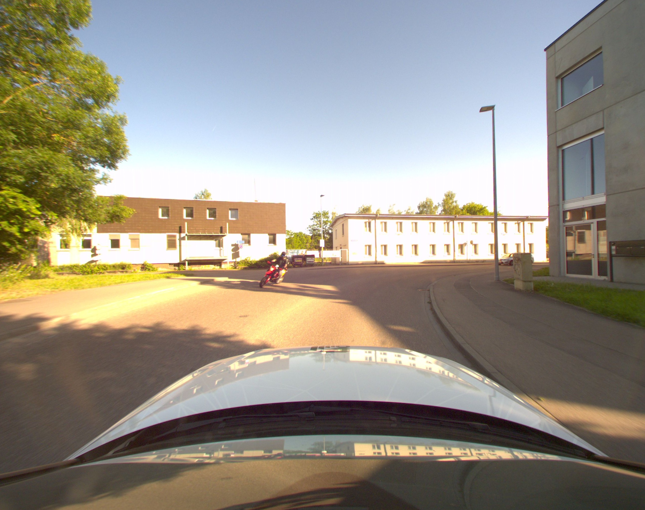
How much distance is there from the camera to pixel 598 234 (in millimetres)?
10427

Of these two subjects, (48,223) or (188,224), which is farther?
(188,224)

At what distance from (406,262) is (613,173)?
76.0 feet

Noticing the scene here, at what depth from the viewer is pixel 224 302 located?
768cm

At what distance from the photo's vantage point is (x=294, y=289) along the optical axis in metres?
10.7

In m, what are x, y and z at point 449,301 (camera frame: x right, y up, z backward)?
(3.87, -1.48, -7.61)

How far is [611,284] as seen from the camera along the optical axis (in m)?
9.19

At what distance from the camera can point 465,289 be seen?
31.7 feet

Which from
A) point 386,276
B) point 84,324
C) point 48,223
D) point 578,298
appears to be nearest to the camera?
point 84,324

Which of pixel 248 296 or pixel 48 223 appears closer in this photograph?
pixel 248 296

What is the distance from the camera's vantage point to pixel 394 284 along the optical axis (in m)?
12.9

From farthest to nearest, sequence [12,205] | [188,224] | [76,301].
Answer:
1. [188,224]
2. [12,205]
3. [76,301]

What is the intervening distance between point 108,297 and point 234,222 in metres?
20.6

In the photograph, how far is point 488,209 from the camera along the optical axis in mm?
68741

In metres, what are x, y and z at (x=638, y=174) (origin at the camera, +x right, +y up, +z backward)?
(11.57, 2.89, -8.98)

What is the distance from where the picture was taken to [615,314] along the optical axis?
514cm

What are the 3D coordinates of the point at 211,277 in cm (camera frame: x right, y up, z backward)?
(-726, -147, -1520)

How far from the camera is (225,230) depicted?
2710cm

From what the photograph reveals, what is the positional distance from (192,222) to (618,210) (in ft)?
102

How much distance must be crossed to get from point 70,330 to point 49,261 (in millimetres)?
27605

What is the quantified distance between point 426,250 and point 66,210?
33500 mm

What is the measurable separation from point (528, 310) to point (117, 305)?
36.5 feet

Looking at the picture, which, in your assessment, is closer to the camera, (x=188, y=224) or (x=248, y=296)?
(x=248, y=296)
